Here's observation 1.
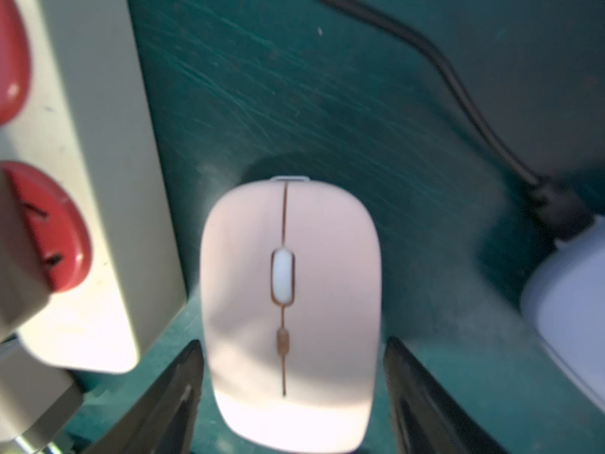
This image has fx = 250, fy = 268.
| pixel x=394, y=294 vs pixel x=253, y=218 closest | pixel x=253, y=218 |
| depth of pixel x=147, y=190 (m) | 0.078 |
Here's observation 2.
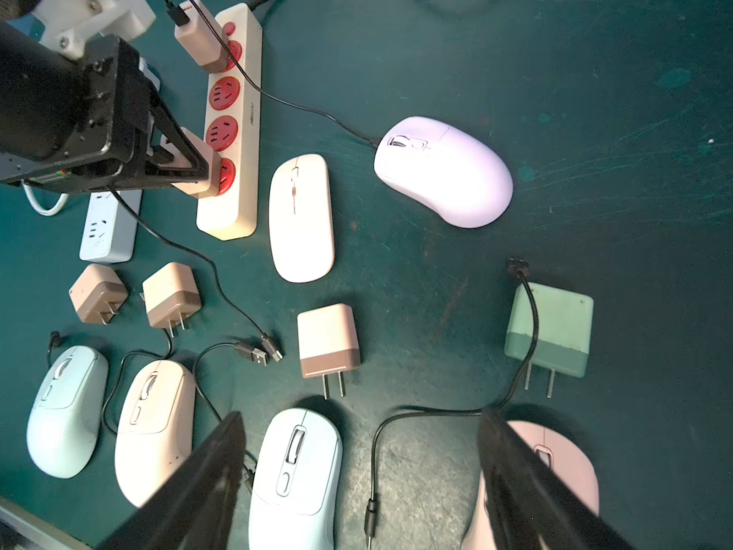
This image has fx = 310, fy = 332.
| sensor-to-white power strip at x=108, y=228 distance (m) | 0.312 |
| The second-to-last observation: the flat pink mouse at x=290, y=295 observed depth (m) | 0.073 |
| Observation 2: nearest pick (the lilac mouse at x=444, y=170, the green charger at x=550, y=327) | green charger |
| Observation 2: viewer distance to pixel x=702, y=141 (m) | 0.222 |
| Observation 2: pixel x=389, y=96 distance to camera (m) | 0.294 |
